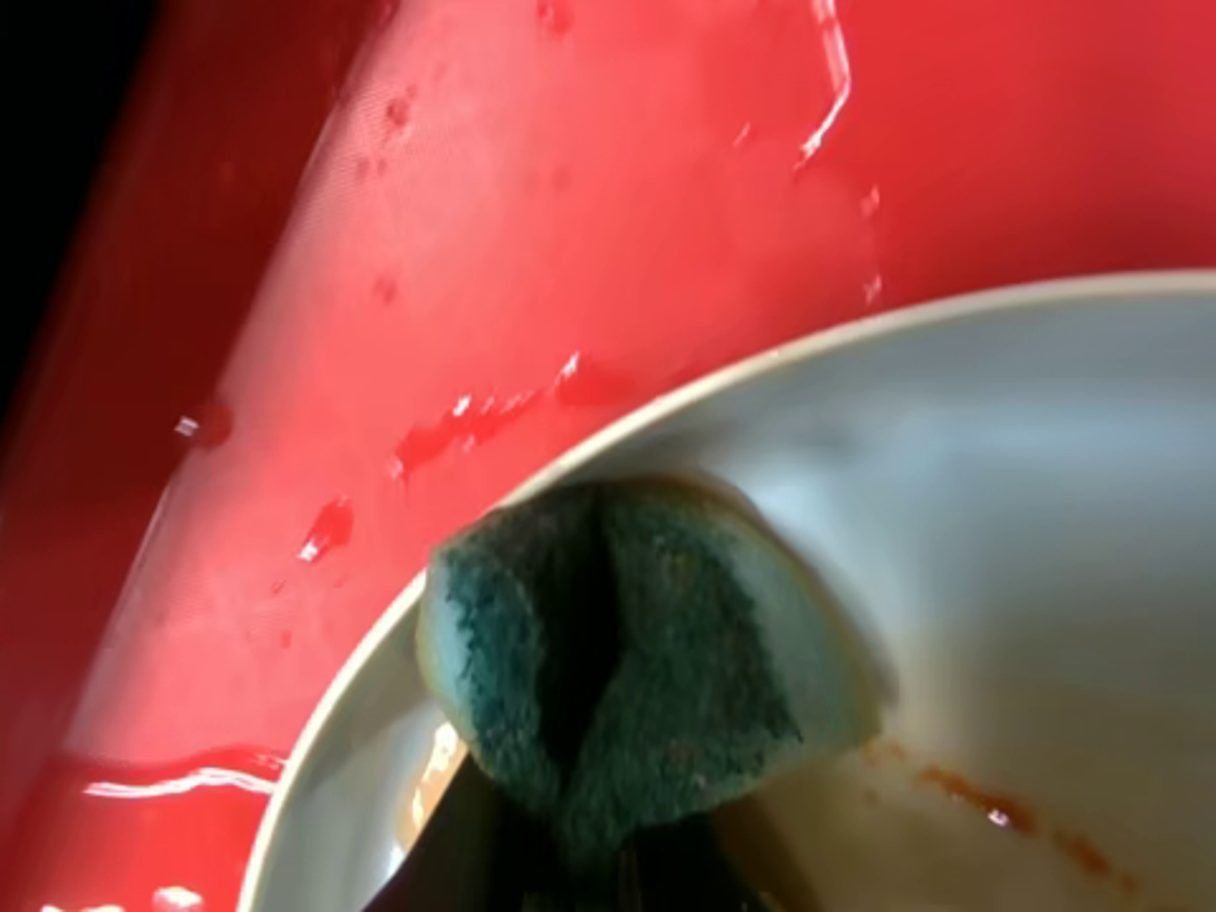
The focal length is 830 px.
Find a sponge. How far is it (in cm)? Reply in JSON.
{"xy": [639, 649], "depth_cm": 7.6}
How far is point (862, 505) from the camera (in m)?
0.09
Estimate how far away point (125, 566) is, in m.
0.11
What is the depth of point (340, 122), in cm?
9.5
